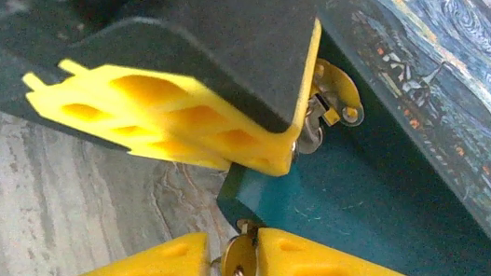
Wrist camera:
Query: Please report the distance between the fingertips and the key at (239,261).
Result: 5 mm.
